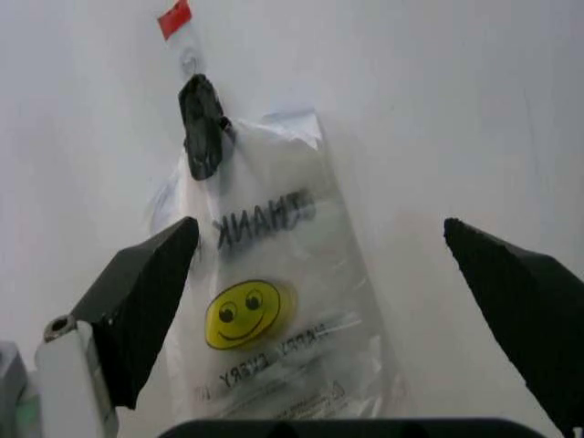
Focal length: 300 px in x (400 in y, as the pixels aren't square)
Let me know the depth of the yellow smiley.
[A] 14.7 cm [B] 40.2 cm [C] 24.3 cm
Answer:
[B]
